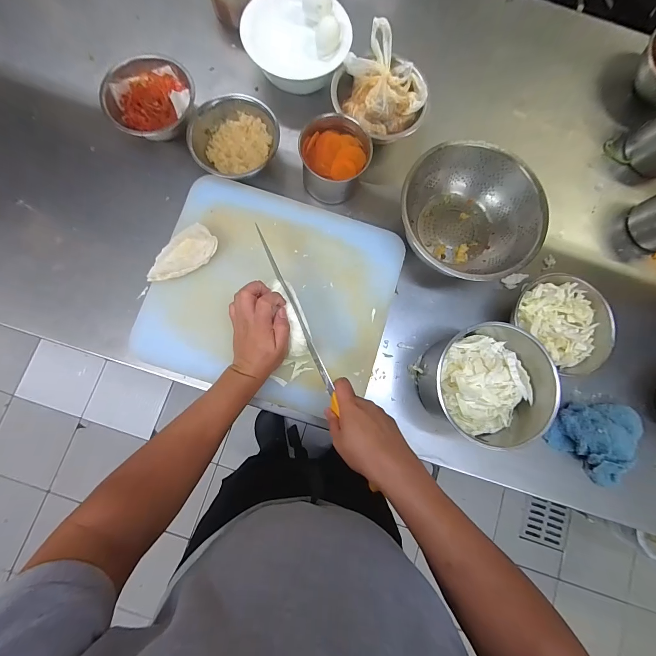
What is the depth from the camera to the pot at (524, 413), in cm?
48.7
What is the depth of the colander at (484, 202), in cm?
52.6
